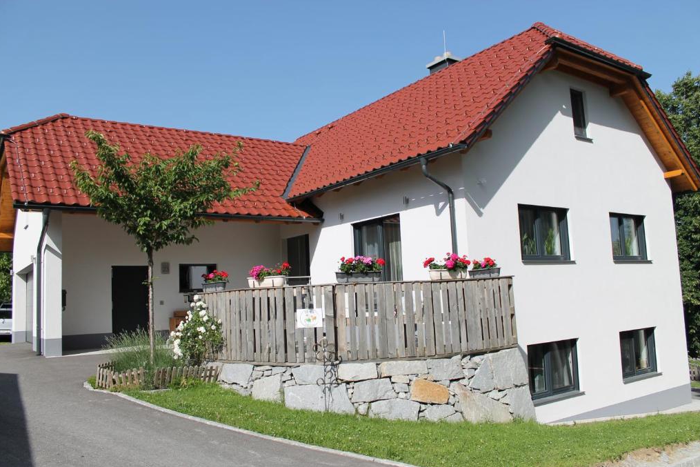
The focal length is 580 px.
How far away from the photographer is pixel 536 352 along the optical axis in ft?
38.7

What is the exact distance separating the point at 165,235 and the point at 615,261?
10.1 metres

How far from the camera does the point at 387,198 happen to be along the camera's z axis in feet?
42.0

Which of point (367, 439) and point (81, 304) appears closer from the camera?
point (367, 439)

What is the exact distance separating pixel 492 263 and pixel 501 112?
2998 millimetres

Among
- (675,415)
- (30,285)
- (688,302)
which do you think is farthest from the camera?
(688,302)

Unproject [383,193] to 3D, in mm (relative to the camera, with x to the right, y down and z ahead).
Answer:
(734, -887, 12940)

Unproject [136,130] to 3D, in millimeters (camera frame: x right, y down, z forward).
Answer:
(-6251, -3014, 17102)

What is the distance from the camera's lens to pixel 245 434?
293 inches

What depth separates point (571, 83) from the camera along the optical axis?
44.7 ft

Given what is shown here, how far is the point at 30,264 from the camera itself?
689 inches

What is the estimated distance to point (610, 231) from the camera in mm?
13722

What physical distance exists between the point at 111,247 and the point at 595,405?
12051 mm

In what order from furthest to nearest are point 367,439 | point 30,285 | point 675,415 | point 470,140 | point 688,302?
point 688,302 > point 30,285 > point 675,415 > point 470,140 > point 367,439

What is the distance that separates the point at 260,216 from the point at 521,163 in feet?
21.0

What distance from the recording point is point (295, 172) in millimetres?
17453

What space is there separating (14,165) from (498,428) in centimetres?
1176

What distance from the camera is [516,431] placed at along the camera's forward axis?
28.6ft

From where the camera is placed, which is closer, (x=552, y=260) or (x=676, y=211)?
(x=552, y=260)

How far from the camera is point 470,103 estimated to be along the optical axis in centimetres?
1228

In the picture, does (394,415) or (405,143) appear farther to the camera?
(405,143)

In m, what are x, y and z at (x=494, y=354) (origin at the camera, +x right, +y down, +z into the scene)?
(2.39, 2.02, 9.69)

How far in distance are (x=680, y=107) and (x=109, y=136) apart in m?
25.1
